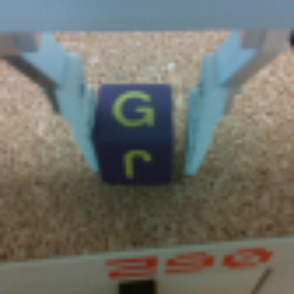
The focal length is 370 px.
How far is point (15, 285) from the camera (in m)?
0.184
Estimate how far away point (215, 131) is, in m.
0.203
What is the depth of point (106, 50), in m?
0.245
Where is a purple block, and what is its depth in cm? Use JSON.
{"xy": [134, 134], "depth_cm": 17.3}
